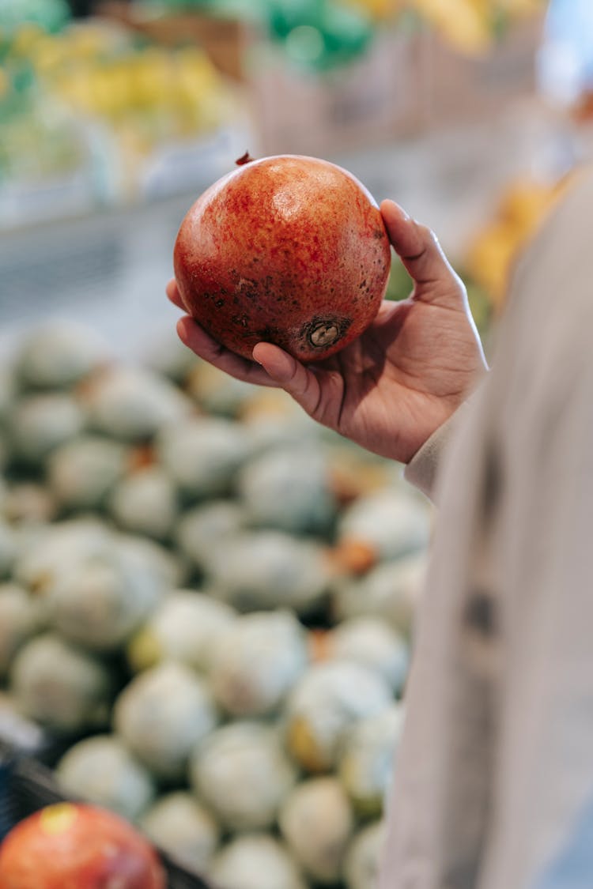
The depth of the pomegranate at 284,256 is 0.695 m.
For the pomegranate at 284,256, the width is 0.100 m.
